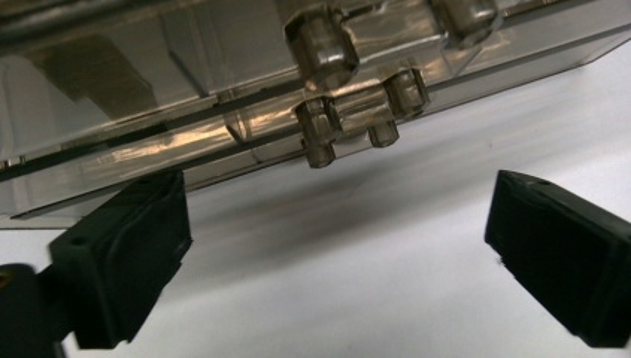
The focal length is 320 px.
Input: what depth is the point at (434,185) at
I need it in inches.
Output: 5.4 inches
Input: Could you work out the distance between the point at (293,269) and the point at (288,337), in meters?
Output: 0.027 meters
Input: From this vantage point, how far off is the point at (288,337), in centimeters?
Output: 13.0 centimeters
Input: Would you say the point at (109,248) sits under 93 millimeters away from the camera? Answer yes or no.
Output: Yes
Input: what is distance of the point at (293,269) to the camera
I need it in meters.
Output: 0.133 meters
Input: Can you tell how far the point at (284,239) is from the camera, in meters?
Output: 0.134 meters
